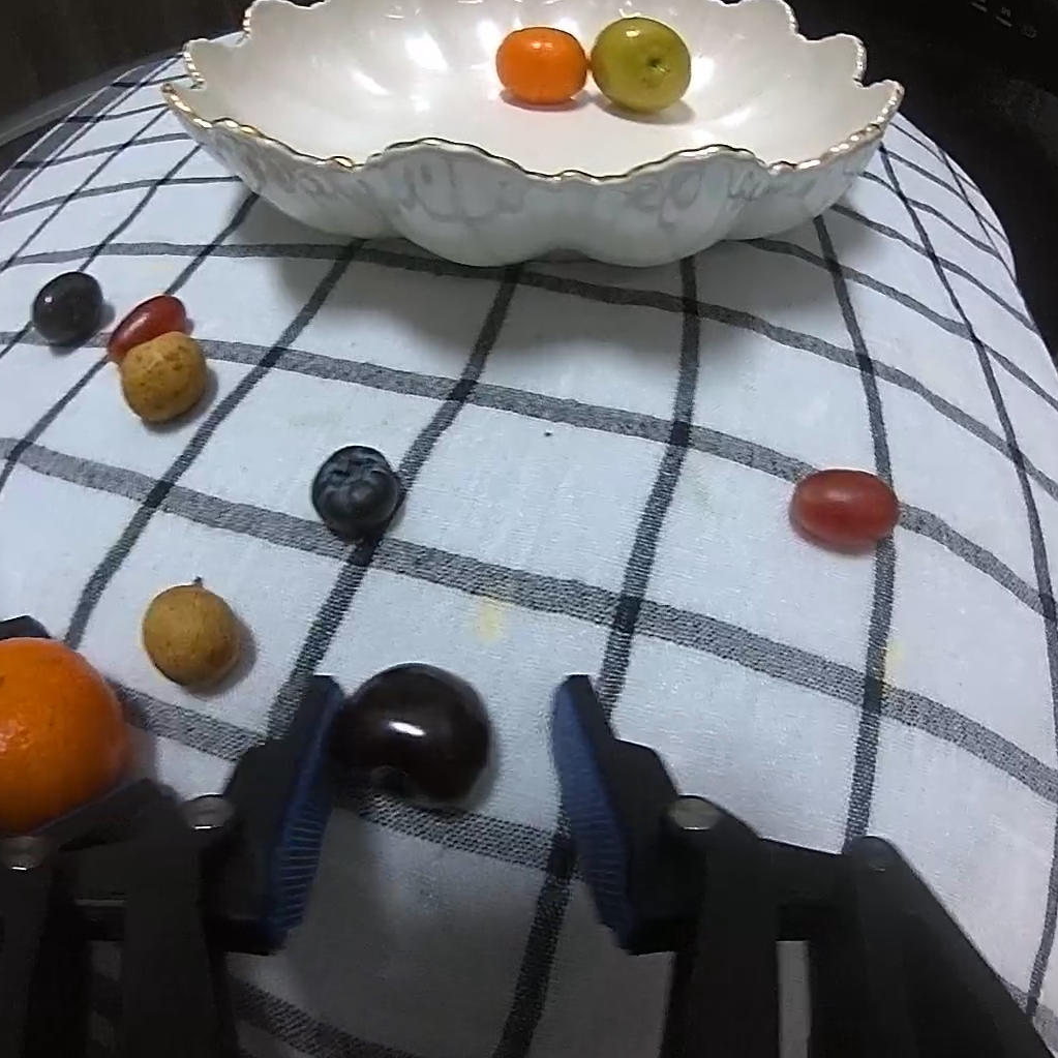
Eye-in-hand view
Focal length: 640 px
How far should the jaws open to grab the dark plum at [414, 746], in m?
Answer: Approximately 0.03m
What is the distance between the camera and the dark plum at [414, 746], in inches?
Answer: Approximately 4in
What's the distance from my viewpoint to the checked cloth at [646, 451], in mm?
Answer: Approximately 156mm
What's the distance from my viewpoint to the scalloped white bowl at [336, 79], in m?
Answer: Approximately 0.26m
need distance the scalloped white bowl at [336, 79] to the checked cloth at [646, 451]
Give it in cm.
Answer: Approximately 25cm
